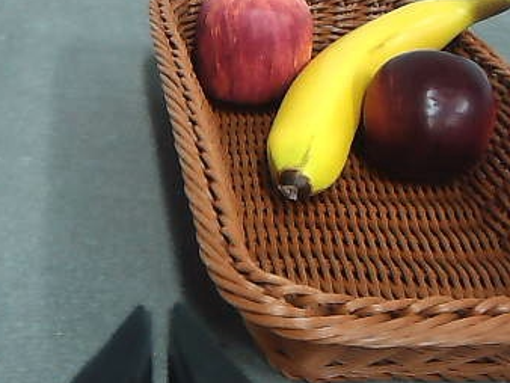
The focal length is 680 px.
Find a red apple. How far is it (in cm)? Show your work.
Pixel: (254, 41)
Opposite edges: (197, 40), (312, 46)
Span in the image = sqrt((312 - 197)**2 + (46 - 40)**2) = 115 px
True span ~ 6.5 cm
Distance = focal length * true span / span in the image = 680 * 6.5 / 115 = 38.4 cm
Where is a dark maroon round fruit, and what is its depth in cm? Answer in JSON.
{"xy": [429, 110], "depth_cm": 33.2}
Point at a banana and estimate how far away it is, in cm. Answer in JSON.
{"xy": [353, 86], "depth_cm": 36.4}
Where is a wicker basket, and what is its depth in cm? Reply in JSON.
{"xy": [391, 281], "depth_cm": 30.1}
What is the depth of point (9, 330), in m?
0.27
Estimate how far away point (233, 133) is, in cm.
38.9
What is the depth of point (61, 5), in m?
0.55
